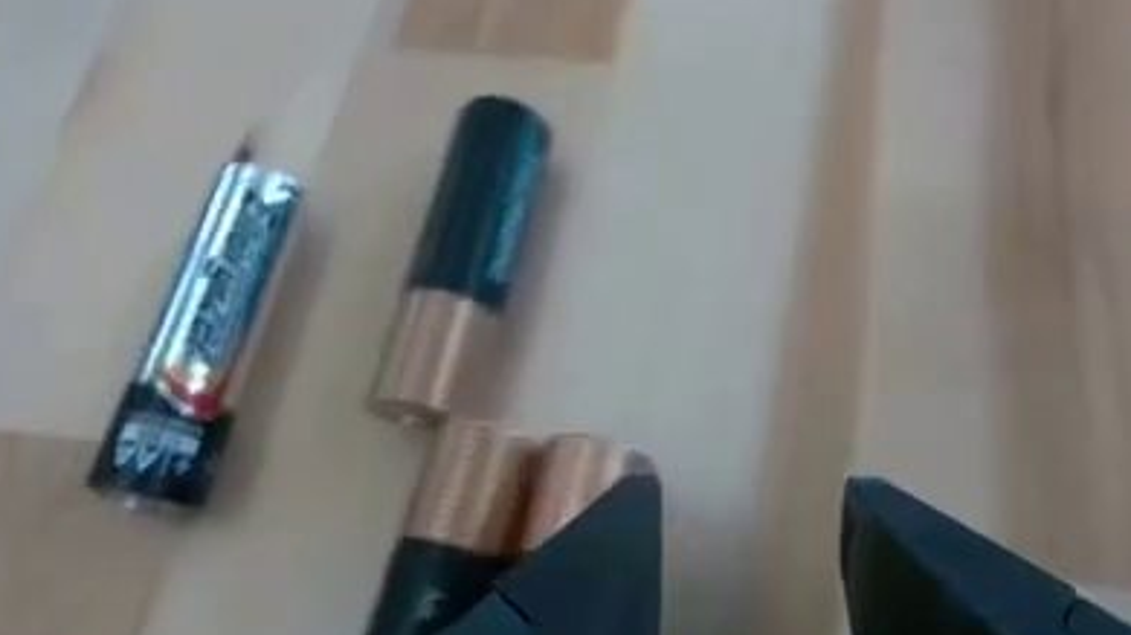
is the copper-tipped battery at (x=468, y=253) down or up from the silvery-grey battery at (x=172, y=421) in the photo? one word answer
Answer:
Up.
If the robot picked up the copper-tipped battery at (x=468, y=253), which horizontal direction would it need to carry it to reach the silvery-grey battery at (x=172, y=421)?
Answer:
Left.
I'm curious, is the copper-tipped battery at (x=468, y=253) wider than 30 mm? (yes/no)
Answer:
No.
